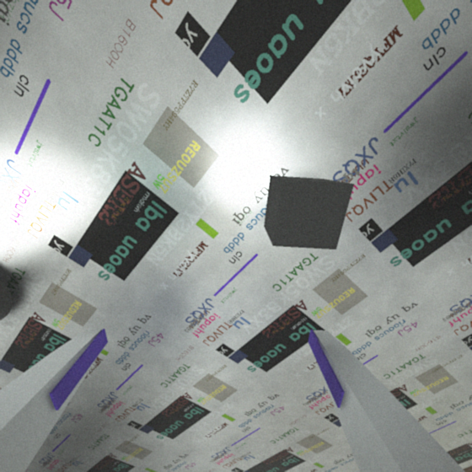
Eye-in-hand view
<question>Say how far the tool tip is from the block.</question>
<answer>96 millimetres</answer>
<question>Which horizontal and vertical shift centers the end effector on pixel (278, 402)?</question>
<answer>77 millimetres right / 232 millimetres down</answer>
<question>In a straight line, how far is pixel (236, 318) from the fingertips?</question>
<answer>127 millimetres</answer>
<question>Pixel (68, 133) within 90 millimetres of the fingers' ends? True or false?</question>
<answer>false</answer>
